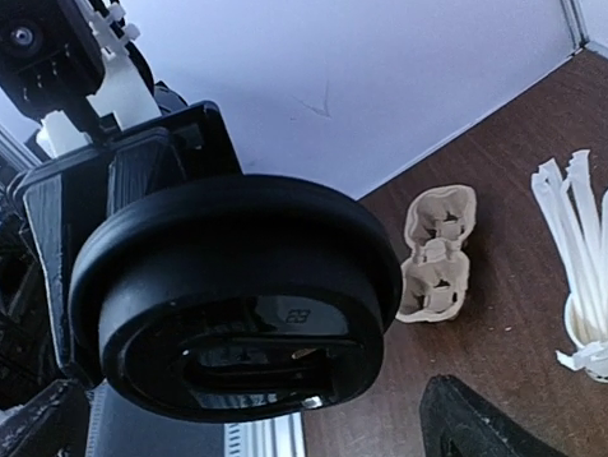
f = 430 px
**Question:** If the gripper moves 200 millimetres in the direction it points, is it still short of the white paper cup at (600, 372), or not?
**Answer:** No.

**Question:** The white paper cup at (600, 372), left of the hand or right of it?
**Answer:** Right.

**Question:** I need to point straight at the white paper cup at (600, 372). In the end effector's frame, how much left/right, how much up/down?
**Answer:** Right 325 millimetres; down 190 millimetres.

